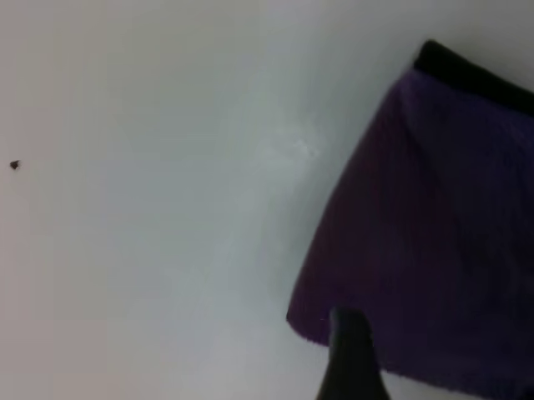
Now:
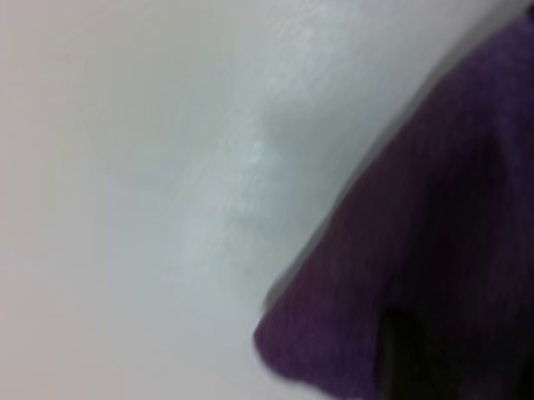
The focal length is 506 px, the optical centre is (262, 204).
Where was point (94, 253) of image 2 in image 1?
[88, 217]
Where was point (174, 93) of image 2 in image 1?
[143, 91]
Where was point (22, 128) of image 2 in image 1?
[44, 125]
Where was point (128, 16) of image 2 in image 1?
[114, 45]
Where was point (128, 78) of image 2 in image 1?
[114, 84]
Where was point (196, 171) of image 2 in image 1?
[159, 143]
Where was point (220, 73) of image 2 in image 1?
[171, 75]
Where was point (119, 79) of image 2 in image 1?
[108, 85]
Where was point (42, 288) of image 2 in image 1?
[48, 253]
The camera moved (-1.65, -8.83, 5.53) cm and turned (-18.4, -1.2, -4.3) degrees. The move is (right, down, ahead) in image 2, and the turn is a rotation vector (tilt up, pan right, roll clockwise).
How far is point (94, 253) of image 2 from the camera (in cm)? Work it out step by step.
Same point in image 1: (88, 217)
Lens distortion: small
Without the rotation = (88, 217) rotated by (18.4, 1.2, 4.3) degrees = (97, 37)
Shift in y = 37 − 253 = -216 px
Pixels from centre = 37 − 204 = -167 px
Depth = (focal length × move down − pixels from centre × move ahead) / shift = (506 × (-8.83) − (-167) × 5.53) / (-216) = (-4467.98 − (-923.51)) / (-216) = -3544.47 / (-216) = 16.4 cm
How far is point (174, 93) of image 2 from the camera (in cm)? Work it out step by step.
Same point in image 1: (143, 91)
Lens distortion: small
Without the rotation = (143, 91) rotated by (18.4, 1.2, 4.3) degrees = (155, -109)
Shift in y = -109 − 93 = -202 px
Pixels from centre = -109 − 204 = -313 px
Depth = (focal length × move down − pixels from centre × move ahead) / shift = (506 × (-8.83) − (-313) × 5.53) / (-202) = (-4467.98 − (-1730.89)) / (-202) = -2737.09 / (-202) = 13.5 cm
